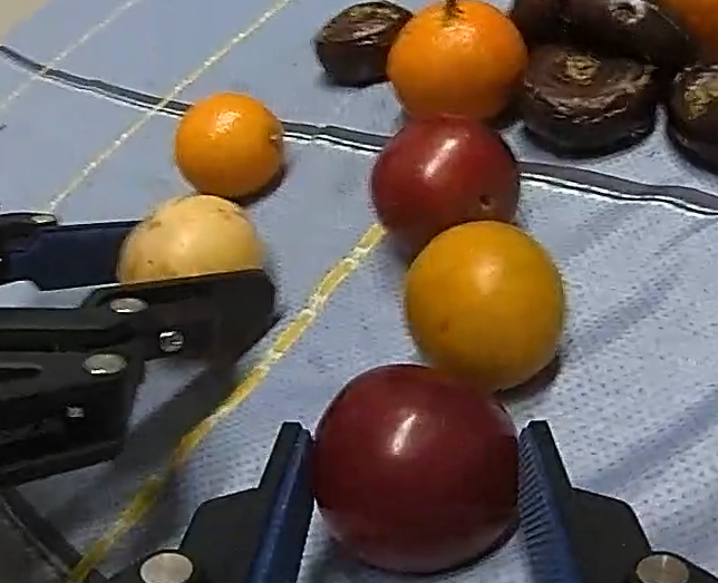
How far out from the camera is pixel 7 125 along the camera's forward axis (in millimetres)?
366

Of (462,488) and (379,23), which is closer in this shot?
(462,488)

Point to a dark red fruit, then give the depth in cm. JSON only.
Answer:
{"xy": [413, 481], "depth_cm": 11.3}

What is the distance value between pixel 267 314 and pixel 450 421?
3.18 inches

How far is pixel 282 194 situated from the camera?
0.230m

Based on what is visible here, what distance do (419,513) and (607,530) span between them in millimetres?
36

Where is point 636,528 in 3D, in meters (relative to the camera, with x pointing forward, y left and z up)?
(0.087, -0.038, -0.034)

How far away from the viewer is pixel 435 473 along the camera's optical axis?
11.4 centimetres

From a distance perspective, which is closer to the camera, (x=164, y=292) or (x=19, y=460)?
(x=19, y=460)

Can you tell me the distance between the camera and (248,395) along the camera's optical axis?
0.177m

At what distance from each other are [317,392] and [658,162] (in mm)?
119

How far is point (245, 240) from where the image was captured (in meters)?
0.186

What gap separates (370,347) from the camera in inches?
6.93

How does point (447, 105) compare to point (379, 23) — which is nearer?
point (447, 105)

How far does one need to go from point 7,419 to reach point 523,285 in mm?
100

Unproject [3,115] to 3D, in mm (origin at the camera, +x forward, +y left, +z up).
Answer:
(378, 223, 107)

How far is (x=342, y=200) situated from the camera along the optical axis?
0.717 ft

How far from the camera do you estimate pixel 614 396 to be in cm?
14.3
